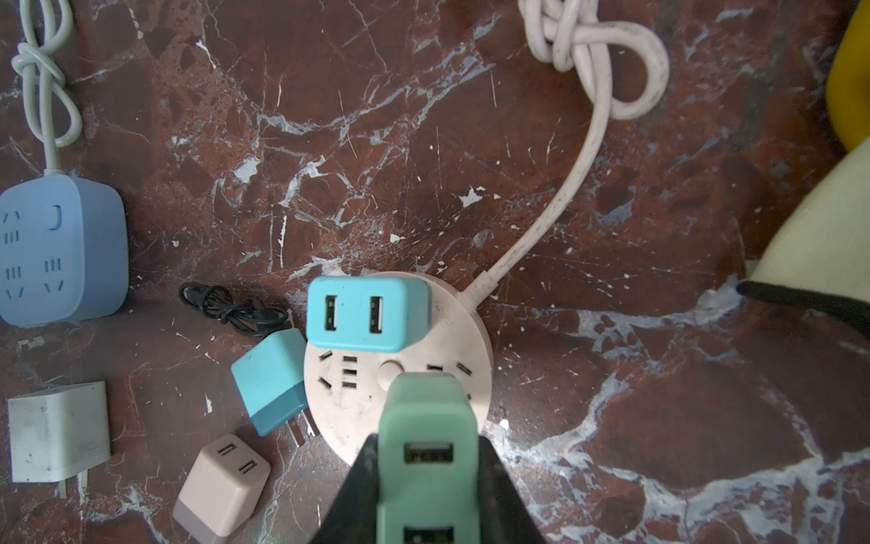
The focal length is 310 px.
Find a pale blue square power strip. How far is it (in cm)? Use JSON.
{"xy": [61, 214], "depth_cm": 21.4}
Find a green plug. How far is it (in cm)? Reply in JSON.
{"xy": [427, 431], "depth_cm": 7.9}
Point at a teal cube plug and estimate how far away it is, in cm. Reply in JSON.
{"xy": [267, 371], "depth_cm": 17.7}
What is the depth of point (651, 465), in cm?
15.4
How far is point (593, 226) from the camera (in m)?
0.16
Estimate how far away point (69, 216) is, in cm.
21.2
